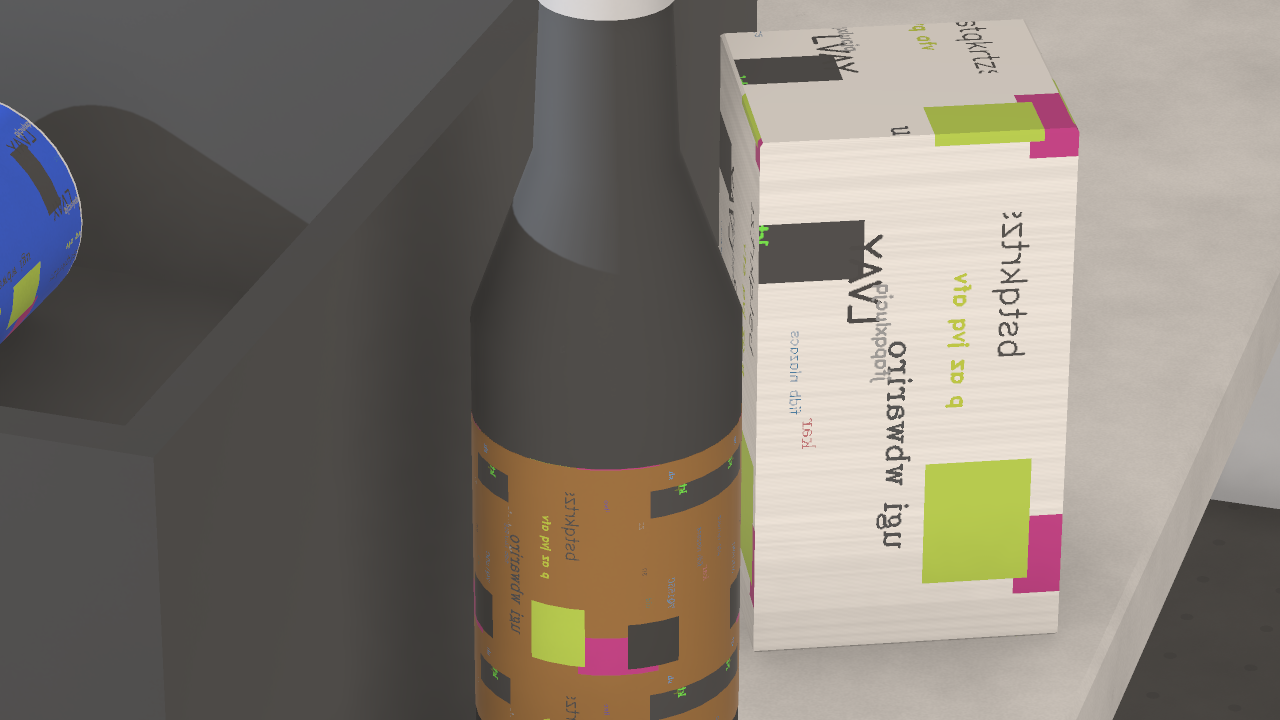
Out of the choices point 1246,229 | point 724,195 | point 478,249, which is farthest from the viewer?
point 1246,229

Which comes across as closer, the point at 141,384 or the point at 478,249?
the point at 478,249

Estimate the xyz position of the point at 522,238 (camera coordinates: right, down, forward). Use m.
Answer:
(-0.025, -0.026, 1.113)

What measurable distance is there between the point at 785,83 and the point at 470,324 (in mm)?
147

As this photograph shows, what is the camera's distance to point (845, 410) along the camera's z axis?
124.8 cm

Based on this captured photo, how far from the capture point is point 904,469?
1258 mm

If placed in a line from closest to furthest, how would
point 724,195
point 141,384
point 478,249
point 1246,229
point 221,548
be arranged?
point 221,548 → point 478,249 → point 724,195 → point 141,384 → point 1246,229

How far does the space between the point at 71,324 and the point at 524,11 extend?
27.3 centimetres

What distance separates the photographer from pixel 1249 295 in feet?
4.779

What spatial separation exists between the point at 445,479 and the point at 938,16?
0.497 meters

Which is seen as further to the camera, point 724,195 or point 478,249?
point 724,195

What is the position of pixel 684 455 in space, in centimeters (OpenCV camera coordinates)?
(1.0, 2.1, 112.2)

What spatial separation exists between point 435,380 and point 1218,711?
1.551 metres

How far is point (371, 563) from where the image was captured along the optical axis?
3.733 feet

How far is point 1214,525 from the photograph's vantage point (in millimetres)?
2843

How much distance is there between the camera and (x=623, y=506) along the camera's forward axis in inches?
44.17

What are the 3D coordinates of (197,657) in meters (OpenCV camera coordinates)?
(-0.089, 0.060, 1.043)

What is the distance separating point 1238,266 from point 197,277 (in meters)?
0.296

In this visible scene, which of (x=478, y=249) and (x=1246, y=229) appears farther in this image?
(x=1246, y=229)

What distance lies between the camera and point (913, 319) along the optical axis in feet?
4.067

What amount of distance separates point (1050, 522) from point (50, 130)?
0.337m

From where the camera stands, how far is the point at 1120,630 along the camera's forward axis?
1296 millimetres

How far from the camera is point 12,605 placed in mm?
1031
